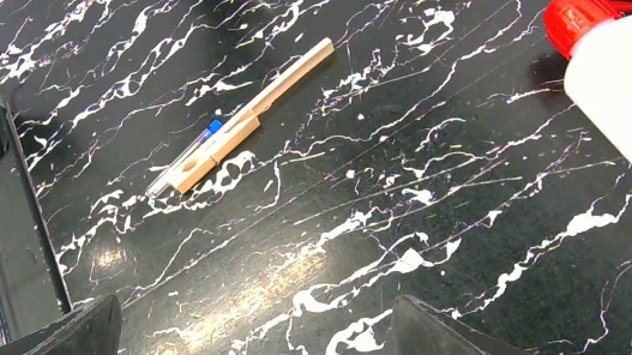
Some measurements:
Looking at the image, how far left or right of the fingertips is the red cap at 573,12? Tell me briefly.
Around 19.9 centimeters to the right.
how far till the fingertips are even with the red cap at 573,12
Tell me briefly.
21.7 centimeters ahead.
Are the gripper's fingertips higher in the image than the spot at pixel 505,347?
Yes.
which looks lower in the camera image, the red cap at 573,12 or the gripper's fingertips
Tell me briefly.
The gripper's fingertips are lower in the camera image.
